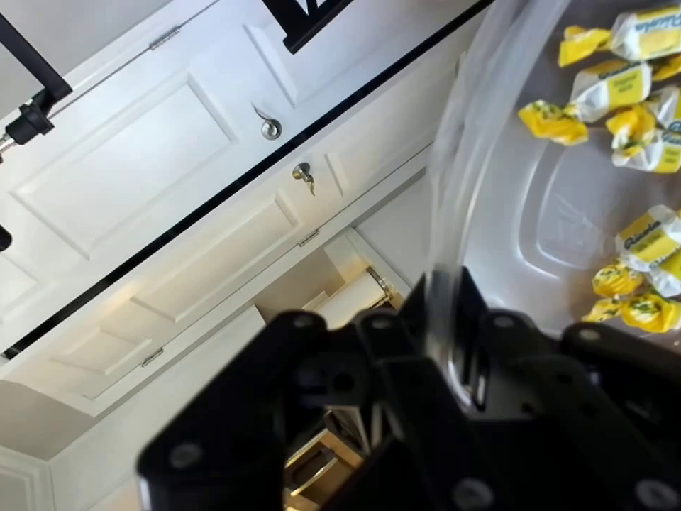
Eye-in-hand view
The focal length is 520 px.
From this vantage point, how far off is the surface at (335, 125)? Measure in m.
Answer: 1.683m
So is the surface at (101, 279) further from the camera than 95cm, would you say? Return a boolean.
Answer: true
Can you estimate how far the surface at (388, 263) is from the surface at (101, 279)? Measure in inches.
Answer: 39.6in
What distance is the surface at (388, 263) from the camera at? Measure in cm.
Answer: 200.7cm
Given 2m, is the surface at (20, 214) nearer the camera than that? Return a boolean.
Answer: true
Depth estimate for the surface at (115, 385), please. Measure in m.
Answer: 2.063m
